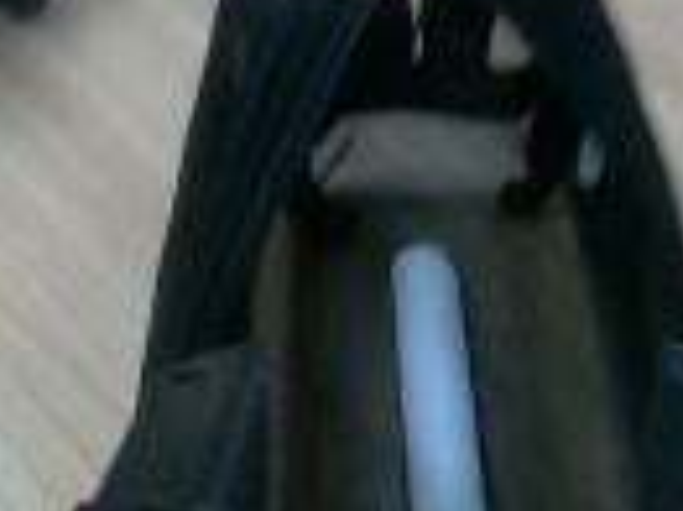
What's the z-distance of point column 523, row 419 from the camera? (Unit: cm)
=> 20.6 centimetres
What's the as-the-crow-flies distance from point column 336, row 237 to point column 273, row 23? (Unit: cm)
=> 6.3 centimetres
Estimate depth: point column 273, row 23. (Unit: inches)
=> 7.0 inches
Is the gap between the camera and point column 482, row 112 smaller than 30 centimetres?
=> yes
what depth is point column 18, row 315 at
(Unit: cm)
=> 22.6 centimetres
